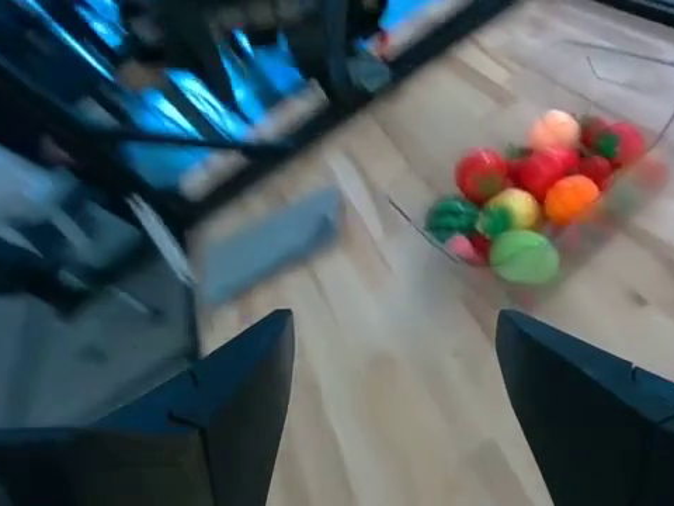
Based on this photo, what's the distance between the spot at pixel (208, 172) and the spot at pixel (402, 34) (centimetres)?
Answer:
Close to 45.0 cm.
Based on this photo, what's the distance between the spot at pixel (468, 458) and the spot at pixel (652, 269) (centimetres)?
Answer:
Close to 23.3 cm.
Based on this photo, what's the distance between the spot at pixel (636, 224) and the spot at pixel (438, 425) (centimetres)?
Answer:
Close to 26.7 cm.
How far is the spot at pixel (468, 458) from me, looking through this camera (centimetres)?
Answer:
Roughly 38.0 cm from the viewpoint.
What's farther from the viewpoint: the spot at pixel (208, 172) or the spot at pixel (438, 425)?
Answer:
That's the spot at pixel (208, 172).
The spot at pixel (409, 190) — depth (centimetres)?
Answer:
About 60.2 cm.
